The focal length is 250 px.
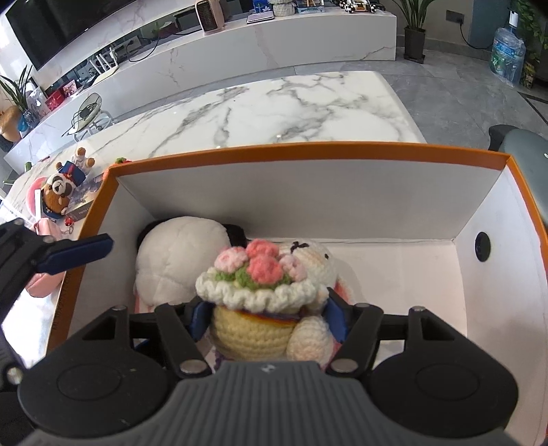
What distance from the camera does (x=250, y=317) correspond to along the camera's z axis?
0.342 ft

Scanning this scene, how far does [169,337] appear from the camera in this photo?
6.8cm

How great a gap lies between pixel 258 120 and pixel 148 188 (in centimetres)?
22.1

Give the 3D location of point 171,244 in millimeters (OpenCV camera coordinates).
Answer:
(-70, 10, 175)

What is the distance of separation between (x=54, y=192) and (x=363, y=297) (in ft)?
1.533

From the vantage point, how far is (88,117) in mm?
1167

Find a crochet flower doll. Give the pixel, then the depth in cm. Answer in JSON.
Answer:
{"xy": [260, 294], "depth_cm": 10.3}

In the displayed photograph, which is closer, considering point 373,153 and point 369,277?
point 373,153

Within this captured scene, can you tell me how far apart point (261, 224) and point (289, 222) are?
2.4 cm

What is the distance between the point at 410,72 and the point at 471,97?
1.218ft

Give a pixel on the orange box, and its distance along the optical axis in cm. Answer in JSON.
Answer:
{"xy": [308, 151], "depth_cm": 13.9}

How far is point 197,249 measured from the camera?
6.84 inches

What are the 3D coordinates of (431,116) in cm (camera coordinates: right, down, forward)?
(70.4, -49.8, 87.4)

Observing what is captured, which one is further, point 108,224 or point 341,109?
point 341,109

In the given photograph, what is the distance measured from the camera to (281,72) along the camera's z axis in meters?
1.231

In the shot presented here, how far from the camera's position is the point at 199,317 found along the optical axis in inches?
3.99

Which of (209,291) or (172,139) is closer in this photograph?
(209,291)

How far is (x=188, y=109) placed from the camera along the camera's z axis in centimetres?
41.6

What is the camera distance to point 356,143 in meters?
0.130
